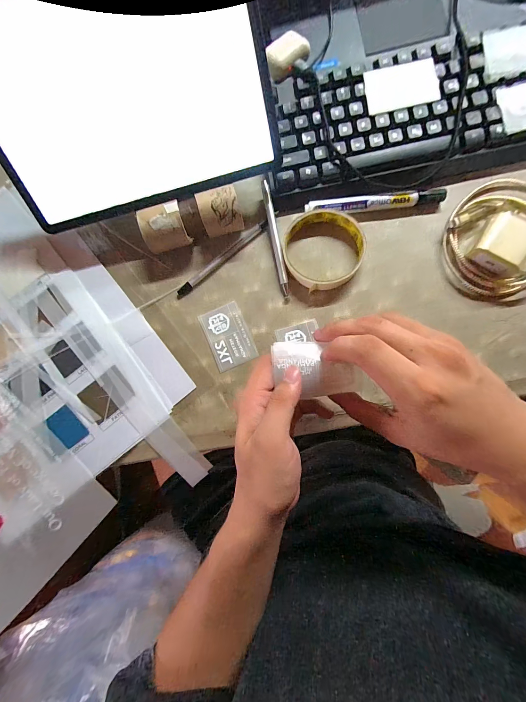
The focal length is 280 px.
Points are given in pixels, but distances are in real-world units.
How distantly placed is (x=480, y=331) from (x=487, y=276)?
0.055 metres

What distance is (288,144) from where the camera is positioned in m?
0.295

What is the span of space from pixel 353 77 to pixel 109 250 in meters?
0.321

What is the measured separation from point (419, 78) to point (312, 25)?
5.67 inches

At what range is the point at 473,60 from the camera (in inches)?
11.03

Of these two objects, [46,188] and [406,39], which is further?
[406,39]

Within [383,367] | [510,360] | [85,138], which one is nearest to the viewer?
[383,367]

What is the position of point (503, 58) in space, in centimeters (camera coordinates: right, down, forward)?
(23.6, -28.8, 27.5)

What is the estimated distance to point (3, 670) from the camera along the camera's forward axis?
1.314 ft

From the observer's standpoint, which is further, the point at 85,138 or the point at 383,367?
the point at 85,138

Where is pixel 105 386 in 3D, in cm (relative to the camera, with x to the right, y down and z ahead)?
(-16.7, 3.7, 29.6)

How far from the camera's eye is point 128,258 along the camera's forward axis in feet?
1.040

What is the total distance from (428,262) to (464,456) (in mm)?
208

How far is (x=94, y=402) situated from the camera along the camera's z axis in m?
0.294

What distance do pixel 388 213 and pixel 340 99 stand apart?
128mm

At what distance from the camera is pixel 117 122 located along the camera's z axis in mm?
324

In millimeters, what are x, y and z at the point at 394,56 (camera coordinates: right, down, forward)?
(136, -304, 289)

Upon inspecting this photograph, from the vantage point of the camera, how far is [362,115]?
0.947ft

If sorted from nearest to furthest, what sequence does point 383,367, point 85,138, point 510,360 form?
point 383,367 → point 510,360 → point 85,138

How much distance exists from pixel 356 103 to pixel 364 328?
10.47 inches

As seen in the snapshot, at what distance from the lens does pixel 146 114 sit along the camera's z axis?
34.1 cm

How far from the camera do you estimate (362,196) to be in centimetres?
29.2
